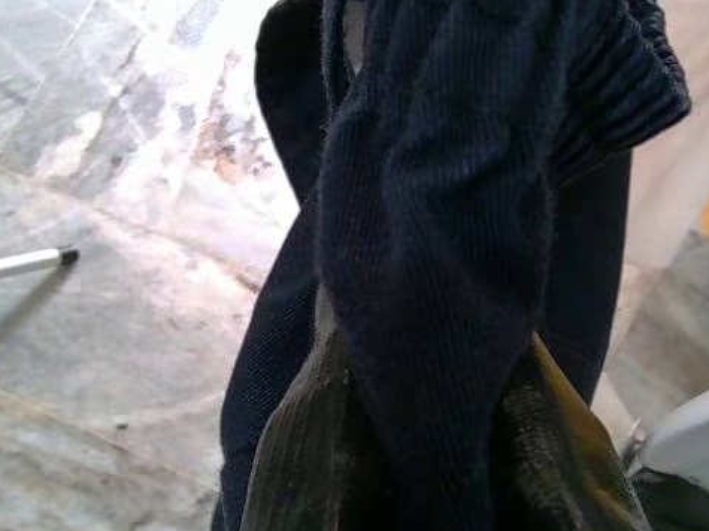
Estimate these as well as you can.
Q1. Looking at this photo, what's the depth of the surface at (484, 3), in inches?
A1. Depth: 2.4 inches.

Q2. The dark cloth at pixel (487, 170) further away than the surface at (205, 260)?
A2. Nope.

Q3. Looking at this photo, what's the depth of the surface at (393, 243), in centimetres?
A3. Looks like 6.1 centimetres.

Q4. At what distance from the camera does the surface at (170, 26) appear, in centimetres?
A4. I'd say 135.0 centimetres.

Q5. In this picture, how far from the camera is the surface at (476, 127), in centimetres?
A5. 6.1 centimetres from the camera.

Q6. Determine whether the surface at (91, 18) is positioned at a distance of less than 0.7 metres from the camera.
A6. Nope.

